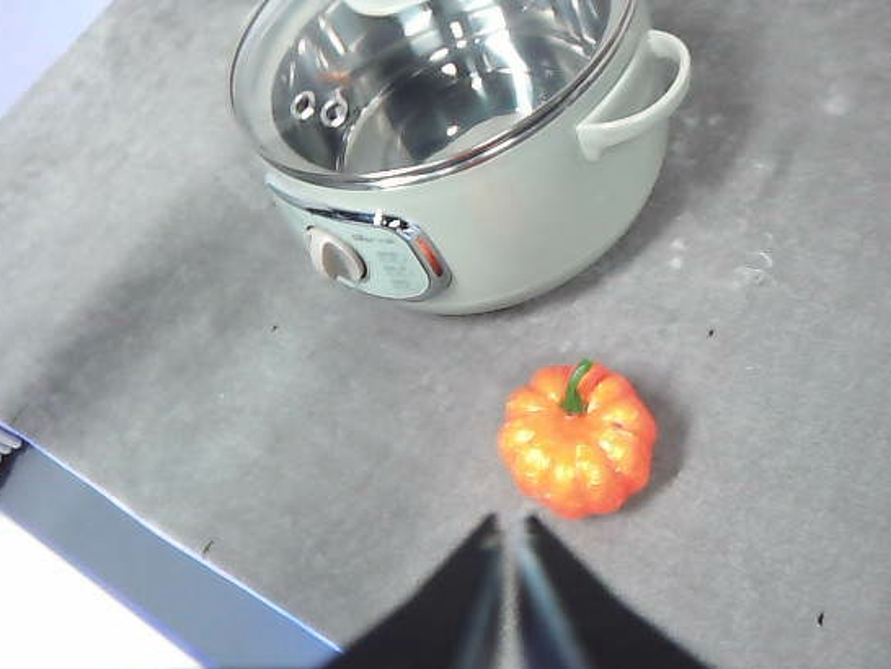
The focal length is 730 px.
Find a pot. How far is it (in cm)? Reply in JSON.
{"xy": [498, 211], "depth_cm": 38.1}
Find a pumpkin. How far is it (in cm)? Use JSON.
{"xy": [576, 441], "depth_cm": 36.5}
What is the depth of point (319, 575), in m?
0.426
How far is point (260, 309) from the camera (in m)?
0.538
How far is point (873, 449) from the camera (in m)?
0.371
